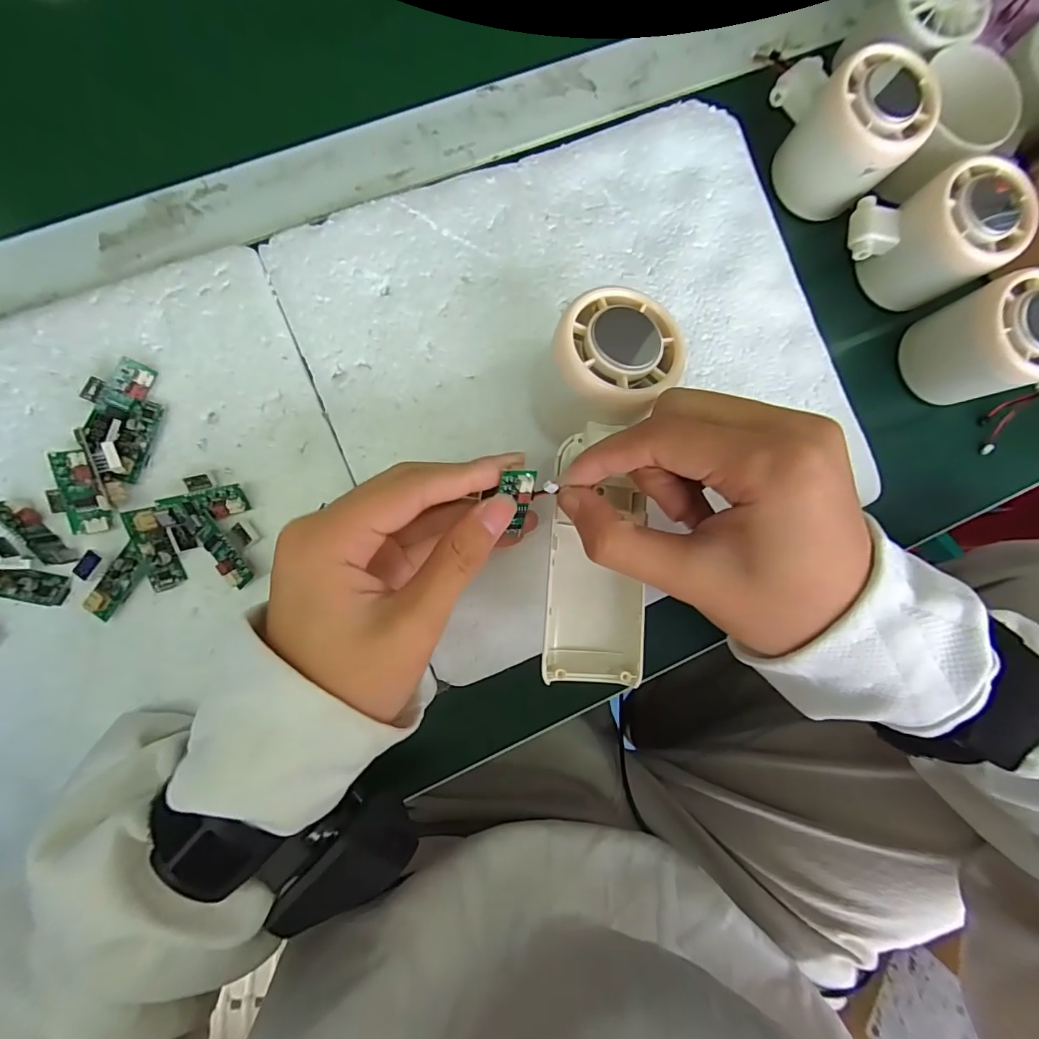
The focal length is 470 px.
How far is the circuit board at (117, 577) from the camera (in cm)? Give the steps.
Endpoints: (140, 552), (93, 615)
Actual size ≈ 3.7 cm
Apparent size = √((140 − 93)² + (615 − 552)²) = 79 px
Distance = focal length × actual size ÷ apparent size = 470 × 3.7 ÷ 79 = 22.0 cm
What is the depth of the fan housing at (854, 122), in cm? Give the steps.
Endpoints: (925, 61), (782, 205)
Actual size ≈ 10.8 cm
Apparent size = √((925 − 782)² + (205 − 61)²) = 203 px
Distance = focal length × actual size ÷ apparent size = 470 × 10.8 ÷ 203 = 25.0 cm
